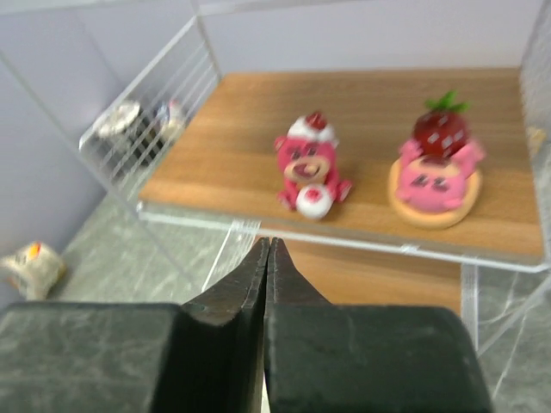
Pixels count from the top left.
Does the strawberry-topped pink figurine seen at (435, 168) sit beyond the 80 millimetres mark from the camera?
yes
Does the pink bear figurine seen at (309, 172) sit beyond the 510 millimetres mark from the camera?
no
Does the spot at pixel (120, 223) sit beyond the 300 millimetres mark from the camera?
yes
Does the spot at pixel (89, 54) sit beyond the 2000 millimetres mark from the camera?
no
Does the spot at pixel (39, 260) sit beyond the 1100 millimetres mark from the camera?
no
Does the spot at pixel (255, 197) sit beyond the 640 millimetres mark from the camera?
no
